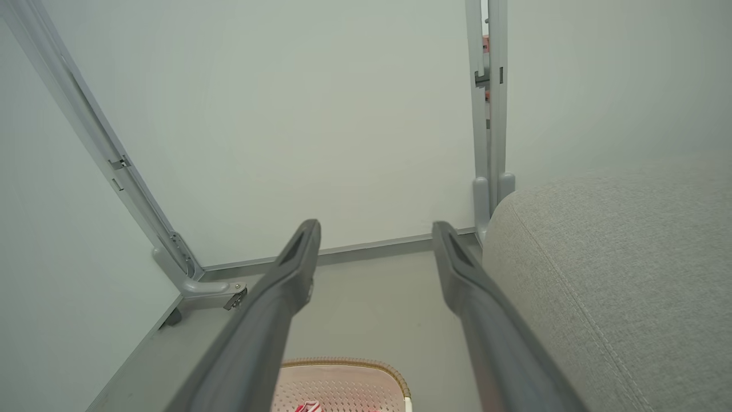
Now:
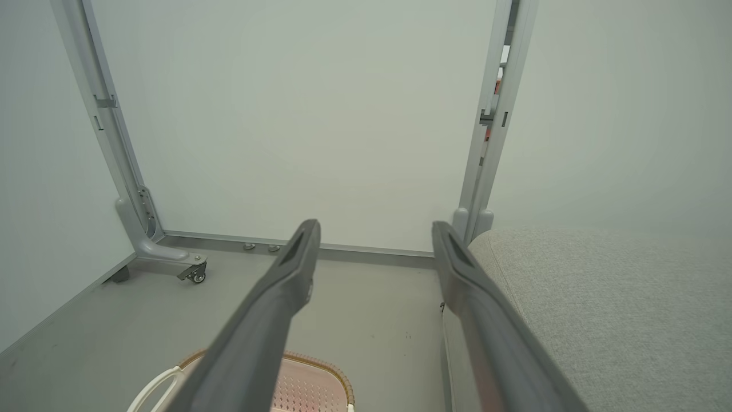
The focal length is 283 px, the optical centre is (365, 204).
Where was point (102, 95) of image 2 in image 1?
[114, 157]
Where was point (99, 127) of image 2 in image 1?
[119, 187]
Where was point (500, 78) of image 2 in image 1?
[486, 34]
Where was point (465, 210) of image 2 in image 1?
[484, 179]
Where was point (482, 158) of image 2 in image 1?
[488, 120]
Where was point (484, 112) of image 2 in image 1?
[477, 74]
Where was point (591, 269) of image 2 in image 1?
[626, 209]
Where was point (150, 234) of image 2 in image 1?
[190, 275]
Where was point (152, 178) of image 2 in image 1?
[179, 222]
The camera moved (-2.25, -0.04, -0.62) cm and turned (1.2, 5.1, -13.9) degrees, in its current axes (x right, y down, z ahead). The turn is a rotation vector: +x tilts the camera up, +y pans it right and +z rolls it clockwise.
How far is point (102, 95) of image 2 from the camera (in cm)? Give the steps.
Same point in image 1: (114, 157)
Lens distortion: too large to triangulate
Depth by eye ≈ 66.7 cm
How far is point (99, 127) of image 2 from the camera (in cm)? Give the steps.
Same point in image 1: (119, 187)
Lens distortion: too large to triangulate
Depth by eye ≈ 64.0 cm
